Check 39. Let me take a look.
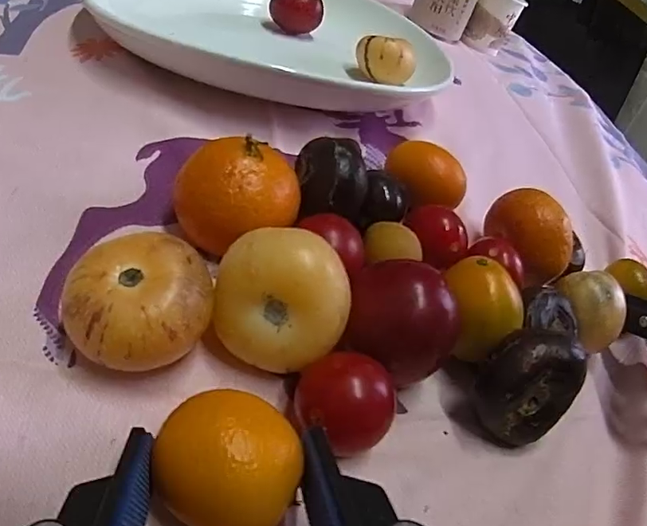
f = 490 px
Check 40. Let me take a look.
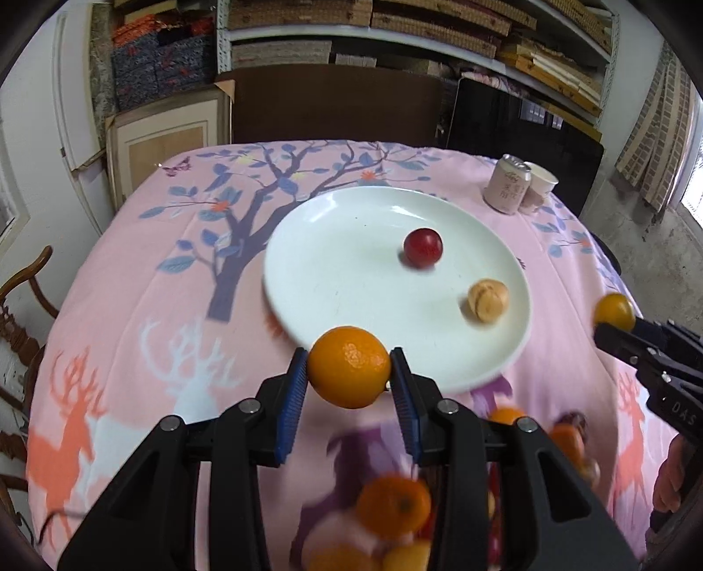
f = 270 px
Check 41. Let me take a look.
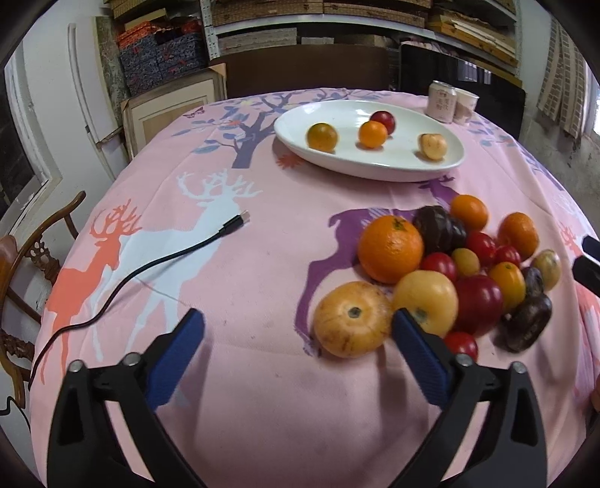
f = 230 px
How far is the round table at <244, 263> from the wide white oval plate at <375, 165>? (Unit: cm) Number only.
13.6
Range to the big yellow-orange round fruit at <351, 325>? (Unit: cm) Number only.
10.8
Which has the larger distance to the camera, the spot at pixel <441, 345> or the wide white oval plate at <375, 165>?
wide white oval plate at <375, 165>
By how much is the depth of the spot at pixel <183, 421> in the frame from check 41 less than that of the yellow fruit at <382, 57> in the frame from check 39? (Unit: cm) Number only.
20.3
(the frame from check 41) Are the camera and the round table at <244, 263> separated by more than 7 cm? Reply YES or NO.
YES.
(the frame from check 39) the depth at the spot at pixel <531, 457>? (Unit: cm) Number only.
16.6
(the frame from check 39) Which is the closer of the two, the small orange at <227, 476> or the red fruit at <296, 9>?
small orange
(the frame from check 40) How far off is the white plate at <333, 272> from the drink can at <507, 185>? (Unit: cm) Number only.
32.1
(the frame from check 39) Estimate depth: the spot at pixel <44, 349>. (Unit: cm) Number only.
12.7
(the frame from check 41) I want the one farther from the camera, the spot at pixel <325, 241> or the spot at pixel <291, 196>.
spot at pixel <291, 196>
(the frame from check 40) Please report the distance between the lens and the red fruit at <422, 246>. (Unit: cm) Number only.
24.9
